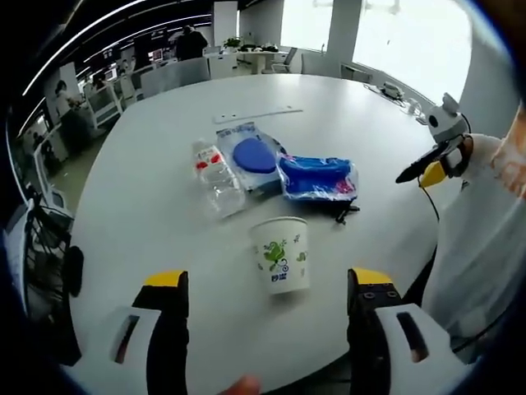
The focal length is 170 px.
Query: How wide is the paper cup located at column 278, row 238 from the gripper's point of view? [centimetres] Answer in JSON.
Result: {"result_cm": 5.9}
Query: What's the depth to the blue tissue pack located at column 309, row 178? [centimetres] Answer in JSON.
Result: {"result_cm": 26.7}
